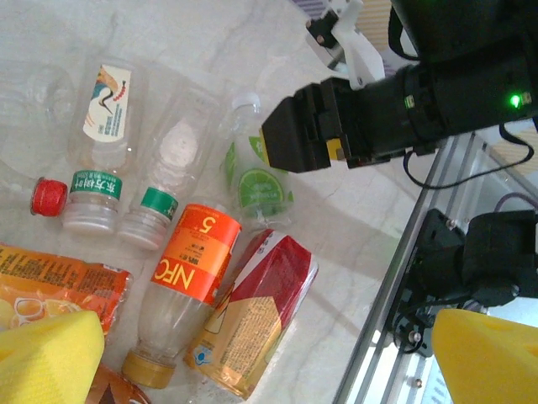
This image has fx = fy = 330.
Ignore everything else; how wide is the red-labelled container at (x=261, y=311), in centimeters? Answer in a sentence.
To fit around the red-labelled container at (x=261, y=311), the fingers should spread 5.8 centimeters.

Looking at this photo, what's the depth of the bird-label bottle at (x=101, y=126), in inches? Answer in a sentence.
The bird-label bottle at (x=101, y=126) lies at roughly 11.0 inches from the camera.

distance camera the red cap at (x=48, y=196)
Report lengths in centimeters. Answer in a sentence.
Measured from the camera, the red cap at (x=48, y=196) is 26.2 centimeters away.

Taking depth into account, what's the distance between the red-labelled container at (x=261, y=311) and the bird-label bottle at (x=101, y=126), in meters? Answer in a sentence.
The actual distance between the red-labelled container at (x=261, y=311) and the bird-label bottle at (x=101, y=126) is close to 0.207 meters.

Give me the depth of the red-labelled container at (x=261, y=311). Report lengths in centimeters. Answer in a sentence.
Along the camera's viewing axis, the red-labelled container at (x=261, y=311) is 27.7 centimeters out.

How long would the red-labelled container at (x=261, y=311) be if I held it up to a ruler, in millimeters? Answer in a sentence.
The estimate for the length of the red-labelled container at (x=261, y=311) is 134 millimeters.

